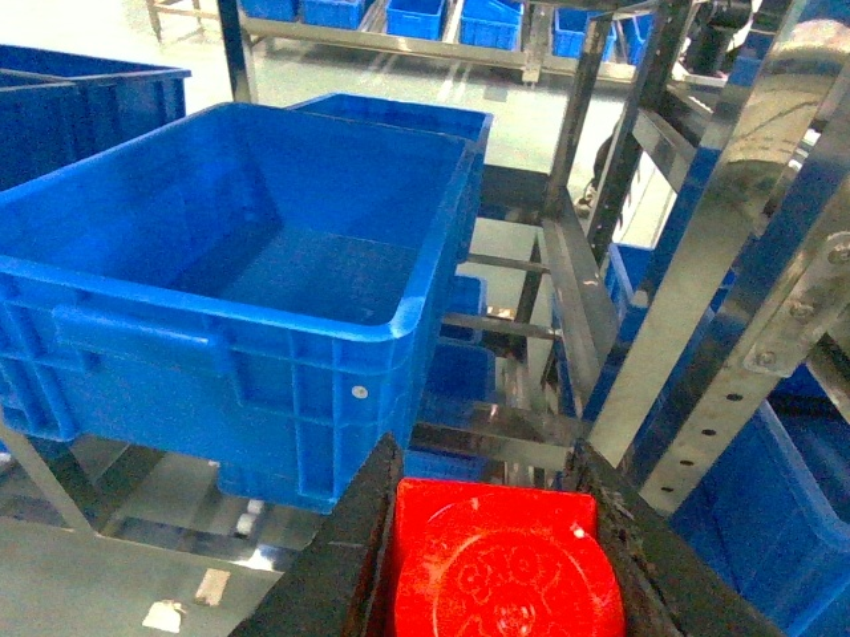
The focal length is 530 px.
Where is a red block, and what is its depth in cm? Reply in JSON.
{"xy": [501, 564], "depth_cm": 7.1}
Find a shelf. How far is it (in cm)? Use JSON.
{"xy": [716, 264], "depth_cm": 32.8}
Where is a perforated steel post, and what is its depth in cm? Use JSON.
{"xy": [785, 344], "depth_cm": 39.8}
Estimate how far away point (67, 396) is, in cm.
37.0
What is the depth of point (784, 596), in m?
0.525
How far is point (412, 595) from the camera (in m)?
0.069
